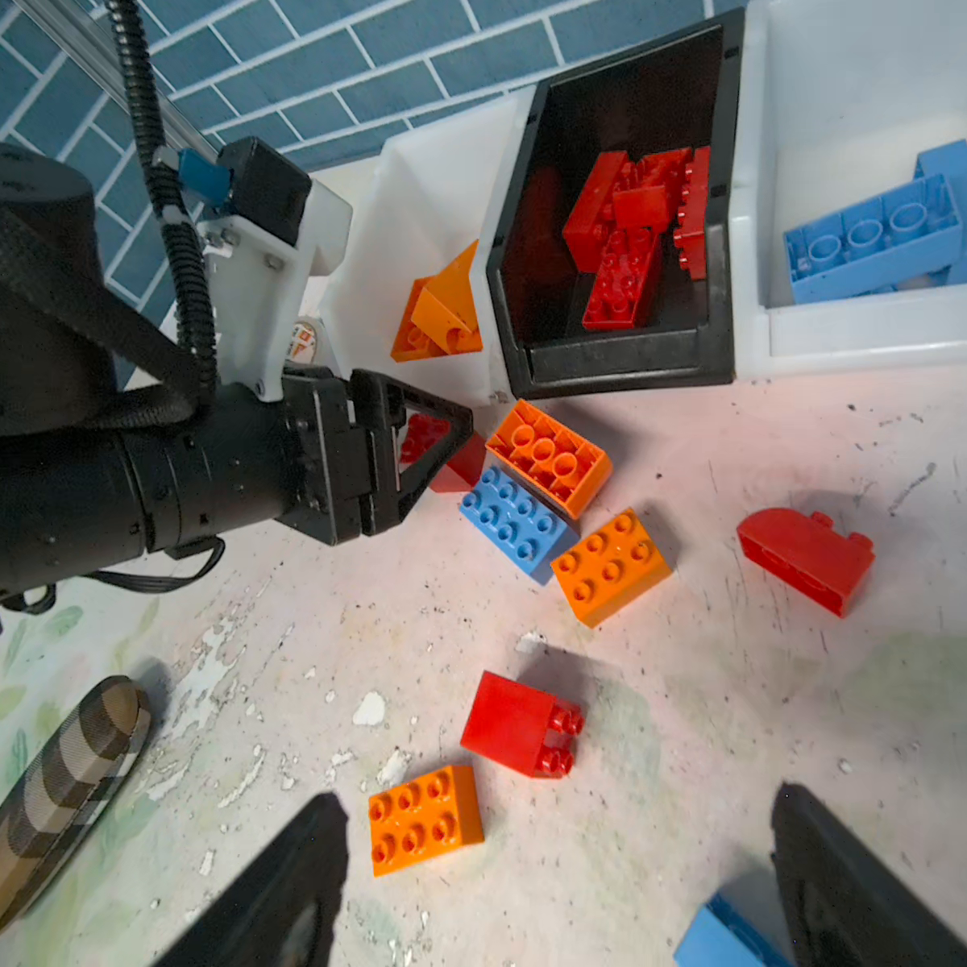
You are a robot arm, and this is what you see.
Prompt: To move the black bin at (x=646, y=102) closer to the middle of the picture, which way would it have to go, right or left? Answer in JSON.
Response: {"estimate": "left"}

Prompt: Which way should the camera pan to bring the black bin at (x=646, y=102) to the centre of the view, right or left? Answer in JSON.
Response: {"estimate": "right"}

